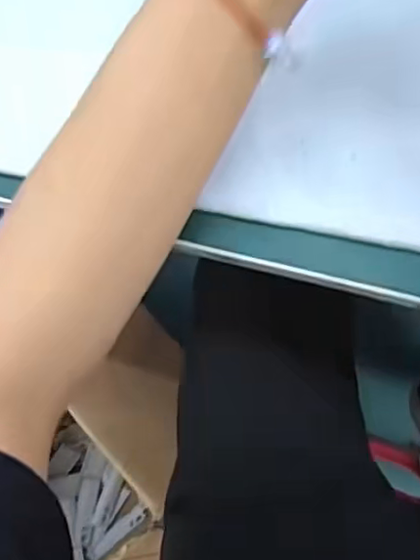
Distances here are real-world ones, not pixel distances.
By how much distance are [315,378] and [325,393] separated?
0.01 metres

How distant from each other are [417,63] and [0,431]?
228 millimetres

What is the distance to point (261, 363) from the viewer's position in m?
0.48

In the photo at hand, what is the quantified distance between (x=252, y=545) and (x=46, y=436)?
0.28 metres

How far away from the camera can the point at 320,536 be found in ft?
1.50

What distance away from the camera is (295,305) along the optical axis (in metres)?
0.48

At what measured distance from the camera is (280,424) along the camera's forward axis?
0.48 metres

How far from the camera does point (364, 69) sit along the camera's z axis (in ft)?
0.87

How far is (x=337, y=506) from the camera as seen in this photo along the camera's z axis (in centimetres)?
46.4

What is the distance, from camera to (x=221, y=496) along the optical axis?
46.0cm

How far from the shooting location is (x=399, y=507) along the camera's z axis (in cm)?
45.5

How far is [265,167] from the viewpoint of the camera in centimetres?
26.8

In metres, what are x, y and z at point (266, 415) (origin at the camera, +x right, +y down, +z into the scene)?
(0.046, 0.112, 0.476)

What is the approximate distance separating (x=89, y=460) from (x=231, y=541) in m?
0.50

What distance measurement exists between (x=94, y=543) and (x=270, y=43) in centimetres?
86.5

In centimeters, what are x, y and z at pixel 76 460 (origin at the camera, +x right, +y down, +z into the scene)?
(-20.7, 28.5, 90.5)

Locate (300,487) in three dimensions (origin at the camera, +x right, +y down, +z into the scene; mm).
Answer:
(73, 169, 469)

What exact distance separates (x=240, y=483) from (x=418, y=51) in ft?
1.10
